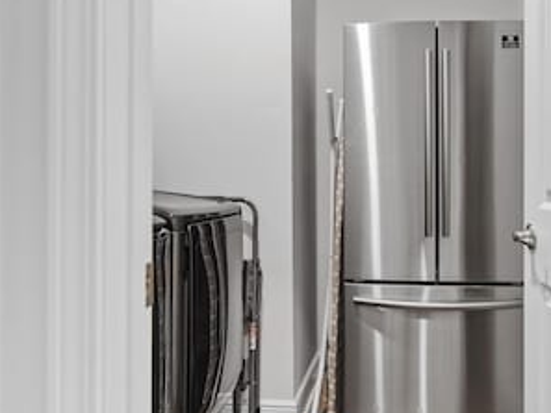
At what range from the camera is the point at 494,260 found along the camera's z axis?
319 centimetres

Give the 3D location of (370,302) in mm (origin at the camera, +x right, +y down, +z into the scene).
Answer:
(384, 389, 3260)

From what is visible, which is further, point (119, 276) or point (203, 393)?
point (203, 393)

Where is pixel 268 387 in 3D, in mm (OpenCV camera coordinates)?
(-28, 747, 3358)

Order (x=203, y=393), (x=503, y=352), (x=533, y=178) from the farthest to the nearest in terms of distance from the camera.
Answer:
(x=503, y=352)
(x=203, y=393)
(x=533, y=178)

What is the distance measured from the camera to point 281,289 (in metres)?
3.33

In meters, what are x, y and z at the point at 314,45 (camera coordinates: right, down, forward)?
(0.20, -0.83, 4.09)

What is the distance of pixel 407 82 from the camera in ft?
10.5

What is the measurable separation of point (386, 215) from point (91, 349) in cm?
240

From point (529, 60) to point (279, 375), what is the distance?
1.90 m

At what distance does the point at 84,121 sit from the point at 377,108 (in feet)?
7.92

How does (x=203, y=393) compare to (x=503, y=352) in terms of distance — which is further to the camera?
(x=503, y=352)

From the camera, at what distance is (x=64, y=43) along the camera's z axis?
896 mm

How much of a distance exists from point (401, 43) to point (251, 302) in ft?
3.92

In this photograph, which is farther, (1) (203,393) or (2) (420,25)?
(2) (420,25)

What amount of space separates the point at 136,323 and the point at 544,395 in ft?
3.55

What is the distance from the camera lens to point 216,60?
3363 millimetres

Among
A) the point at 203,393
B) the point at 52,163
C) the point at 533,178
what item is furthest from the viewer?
the point at 203,393

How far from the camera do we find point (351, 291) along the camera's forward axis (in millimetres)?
3315

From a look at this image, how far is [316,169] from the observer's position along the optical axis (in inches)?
160

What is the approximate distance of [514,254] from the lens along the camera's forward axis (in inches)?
126

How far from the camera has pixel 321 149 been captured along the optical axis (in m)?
4.07

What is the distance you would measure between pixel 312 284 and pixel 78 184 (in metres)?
3.09
